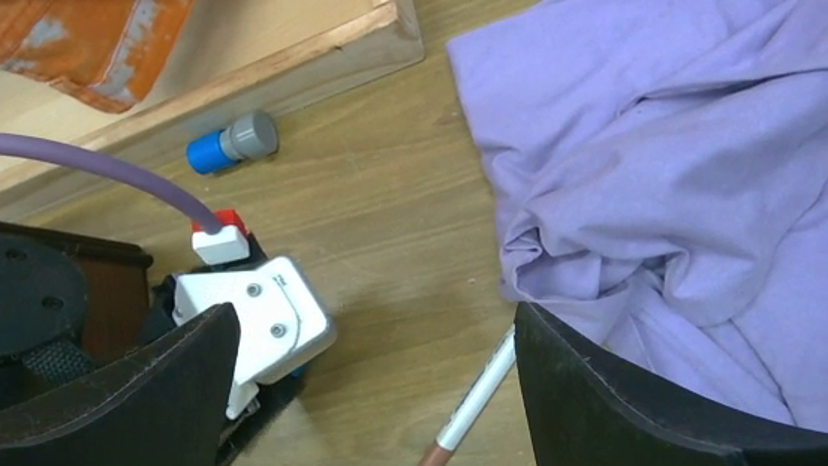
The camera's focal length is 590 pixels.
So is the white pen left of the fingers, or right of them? Right
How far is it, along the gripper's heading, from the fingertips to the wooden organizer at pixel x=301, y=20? 34.0 cm
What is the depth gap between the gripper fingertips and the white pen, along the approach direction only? 8.8 cm
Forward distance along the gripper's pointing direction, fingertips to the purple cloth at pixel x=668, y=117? 16.1 cm
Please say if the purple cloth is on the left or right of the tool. Right
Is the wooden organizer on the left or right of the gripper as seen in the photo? Left
